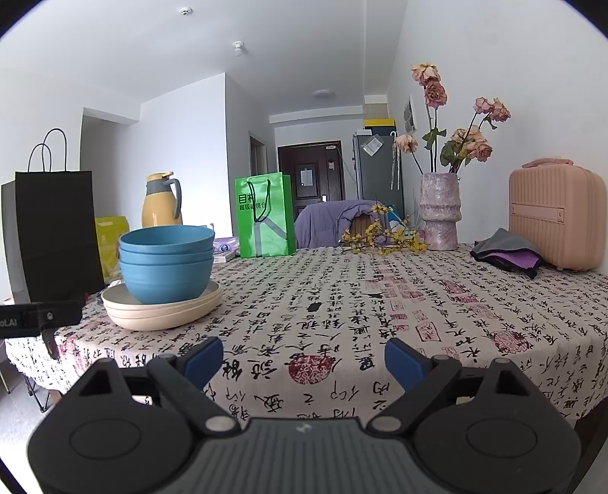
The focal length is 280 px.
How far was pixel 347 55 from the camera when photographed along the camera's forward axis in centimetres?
249.4

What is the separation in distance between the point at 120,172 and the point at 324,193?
3.509m

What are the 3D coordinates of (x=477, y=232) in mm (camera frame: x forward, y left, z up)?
(1205, -856, 209)

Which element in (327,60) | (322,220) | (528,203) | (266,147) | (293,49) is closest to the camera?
(528,203)

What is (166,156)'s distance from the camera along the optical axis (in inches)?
119.58

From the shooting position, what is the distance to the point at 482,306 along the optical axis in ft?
1.079

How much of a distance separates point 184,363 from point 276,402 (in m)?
0.173

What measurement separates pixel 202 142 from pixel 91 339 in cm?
322.7

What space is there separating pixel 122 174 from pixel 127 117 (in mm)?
830

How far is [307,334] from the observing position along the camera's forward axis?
0.317m

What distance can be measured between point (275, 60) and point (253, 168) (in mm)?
1728

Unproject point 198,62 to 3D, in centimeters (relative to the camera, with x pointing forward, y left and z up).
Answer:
(233.0, 119.5, 237.8)

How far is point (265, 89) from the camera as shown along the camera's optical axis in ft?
11.035

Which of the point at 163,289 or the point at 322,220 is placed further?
the point at 322,220

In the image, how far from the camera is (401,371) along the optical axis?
10.9 cm

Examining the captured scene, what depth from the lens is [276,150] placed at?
4.963 metres

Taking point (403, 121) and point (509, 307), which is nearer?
point (509, 307)

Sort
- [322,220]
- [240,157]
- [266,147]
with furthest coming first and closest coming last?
1. [266,147]
2. [240,157]
3. [322,220]

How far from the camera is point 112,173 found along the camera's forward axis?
3.216 metres

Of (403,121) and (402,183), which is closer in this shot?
(403,121)

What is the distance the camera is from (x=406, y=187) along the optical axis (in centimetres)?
299.8

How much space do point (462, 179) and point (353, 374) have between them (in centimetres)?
149.6

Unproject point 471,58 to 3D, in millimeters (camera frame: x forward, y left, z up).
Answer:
(837, -764, 992)
